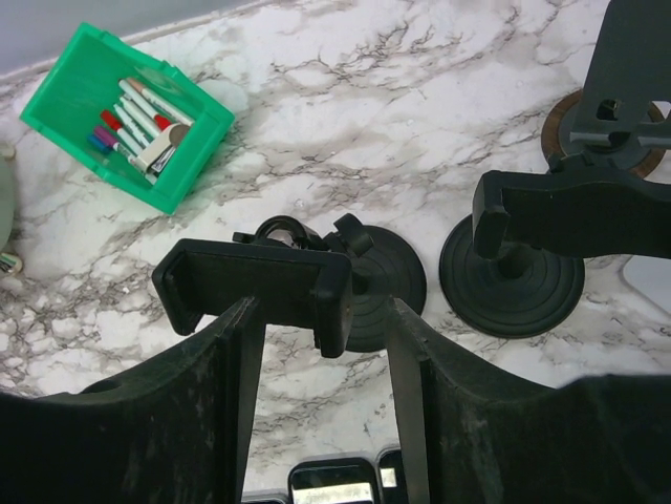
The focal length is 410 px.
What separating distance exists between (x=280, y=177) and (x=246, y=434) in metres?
0.323

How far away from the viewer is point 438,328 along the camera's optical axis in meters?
0.350

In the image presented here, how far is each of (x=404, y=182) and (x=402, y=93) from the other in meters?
0.091

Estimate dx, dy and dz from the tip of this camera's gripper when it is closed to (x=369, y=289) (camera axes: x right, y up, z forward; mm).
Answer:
(32, -10, 201)

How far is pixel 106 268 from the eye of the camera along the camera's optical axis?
44.6cm

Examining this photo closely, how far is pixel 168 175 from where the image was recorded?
1.295ft

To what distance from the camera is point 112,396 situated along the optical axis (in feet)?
0.207

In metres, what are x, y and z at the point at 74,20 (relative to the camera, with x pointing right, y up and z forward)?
(-0.315, 0.280, 0.485)

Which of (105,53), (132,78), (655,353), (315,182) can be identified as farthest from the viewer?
(132,78)

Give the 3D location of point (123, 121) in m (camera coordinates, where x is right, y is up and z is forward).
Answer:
(-0.247, 0.153, 0.466)

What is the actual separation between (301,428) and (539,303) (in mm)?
226

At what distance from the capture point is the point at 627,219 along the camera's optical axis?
13.8cm

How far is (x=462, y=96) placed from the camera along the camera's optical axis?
38.5 centimetres

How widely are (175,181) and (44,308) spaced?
0.734 feet

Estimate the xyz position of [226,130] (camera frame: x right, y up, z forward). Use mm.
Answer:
(-112, 125, 411)

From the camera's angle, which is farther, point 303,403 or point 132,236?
point 132,236

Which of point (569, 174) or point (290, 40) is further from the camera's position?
point (290, 40)

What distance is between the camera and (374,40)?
41.9 cm

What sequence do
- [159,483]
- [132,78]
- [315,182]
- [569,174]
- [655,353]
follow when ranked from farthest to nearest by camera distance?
[132,78]
[315,182]
[655,353]
[569,174]
[159,483]

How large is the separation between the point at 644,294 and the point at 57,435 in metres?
0.383

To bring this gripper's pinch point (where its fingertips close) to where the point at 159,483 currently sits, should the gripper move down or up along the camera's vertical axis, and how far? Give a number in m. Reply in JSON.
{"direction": "down", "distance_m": 0.018}

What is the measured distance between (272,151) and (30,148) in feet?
1.084

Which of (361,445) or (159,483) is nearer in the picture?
(159,483)

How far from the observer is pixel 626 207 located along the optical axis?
0.135 metres

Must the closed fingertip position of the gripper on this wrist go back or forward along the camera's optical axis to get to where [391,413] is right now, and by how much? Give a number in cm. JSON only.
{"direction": "forward", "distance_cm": 19.7}

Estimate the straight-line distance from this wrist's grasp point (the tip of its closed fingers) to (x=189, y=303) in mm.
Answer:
56

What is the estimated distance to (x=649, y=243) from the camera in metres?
0.141
